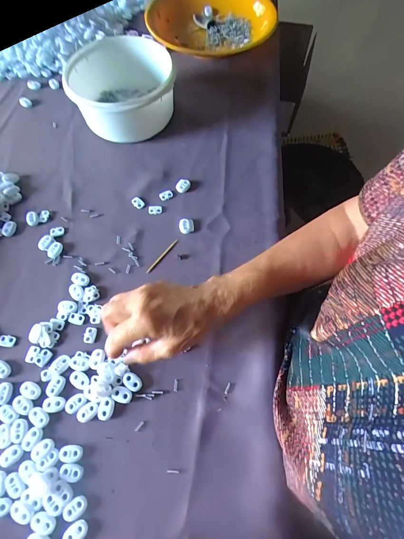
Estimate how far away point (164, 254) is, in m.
0.392
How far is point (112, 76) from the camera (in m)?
0.424
